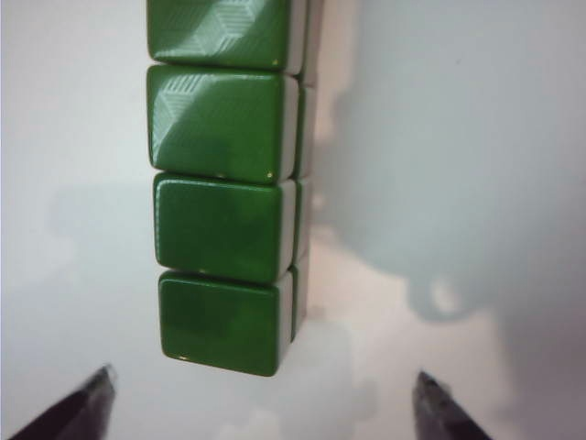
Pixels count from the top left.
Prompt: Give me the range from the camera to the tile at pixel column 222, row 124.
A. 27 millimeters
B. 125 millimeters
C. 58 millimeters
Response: B.

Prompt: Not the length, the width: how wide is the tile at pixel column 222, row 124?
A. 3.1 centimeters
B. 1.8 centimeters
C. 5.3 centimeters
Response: A.

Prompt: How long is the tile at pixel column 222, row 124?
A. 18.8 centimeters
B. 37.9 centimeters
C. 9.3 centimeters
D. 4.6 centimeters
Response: D.

